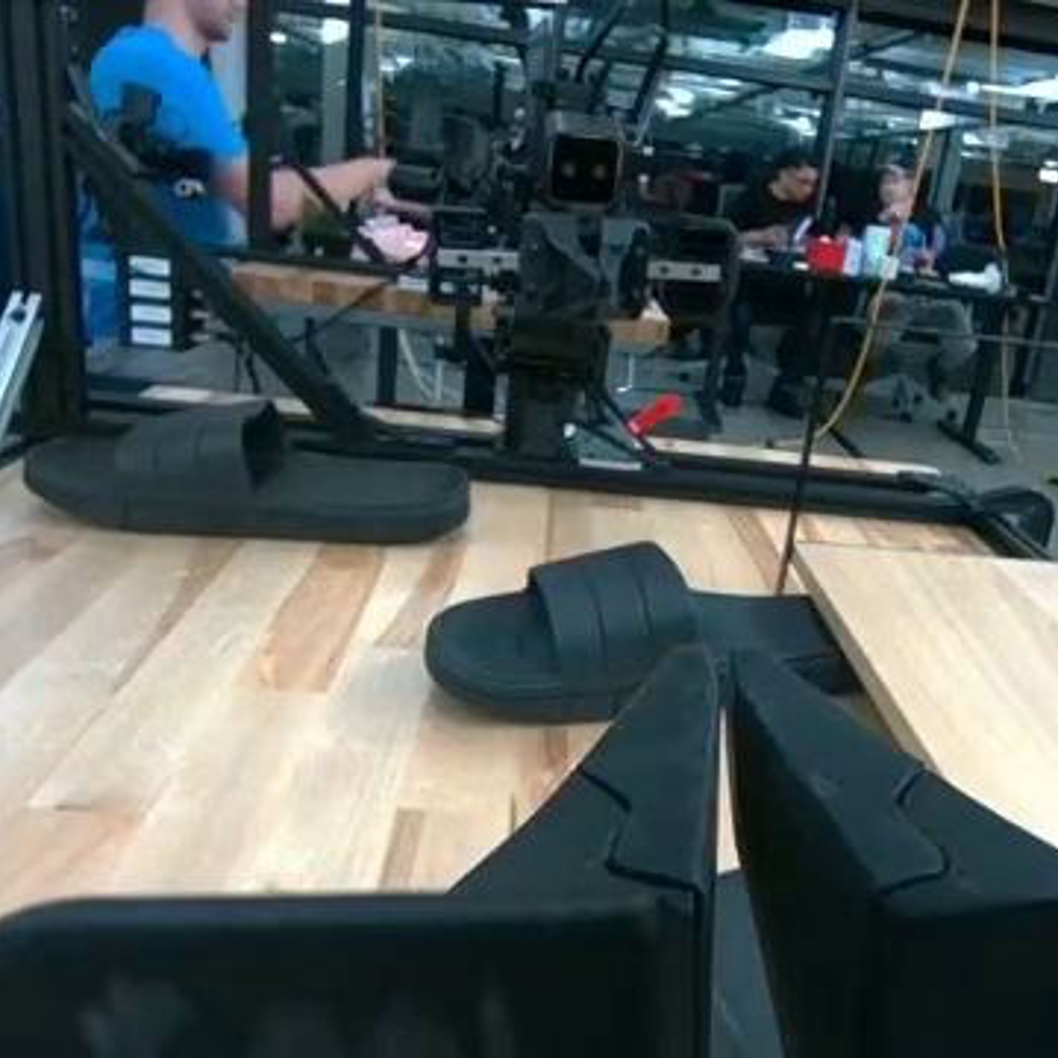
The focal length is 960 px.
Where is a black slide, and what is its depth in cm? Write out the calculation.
Position in the image: (201, 474)
Edges: (245, 537), (252, 405)
Apparent span = sqrt((252 - 245)**2 + (537 - 405)**2) = 132 px
Actual span ~ 8.4 cm
Distance = focal length * actual span / apparent span = 960 * 8.4 / 132 = 61.1 cm
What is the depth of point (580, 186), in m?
0.580
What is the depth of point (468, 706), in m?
0.445
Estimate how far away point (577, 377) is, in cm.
74.2
